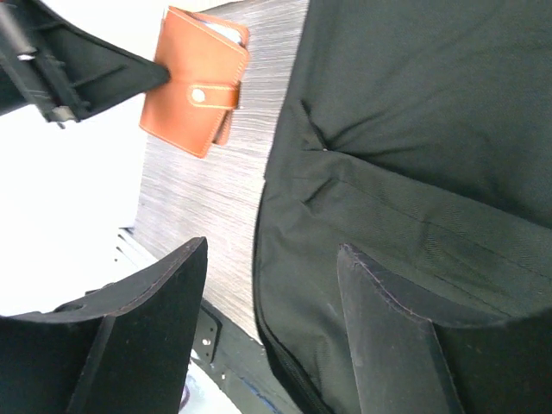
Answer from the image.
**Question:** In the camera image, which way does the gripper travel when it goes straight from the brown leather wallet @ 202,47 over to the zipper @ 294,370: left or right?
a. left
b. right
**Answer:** b

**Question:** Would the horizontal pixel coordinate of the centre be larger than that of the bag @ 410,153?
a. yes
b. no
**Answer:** b

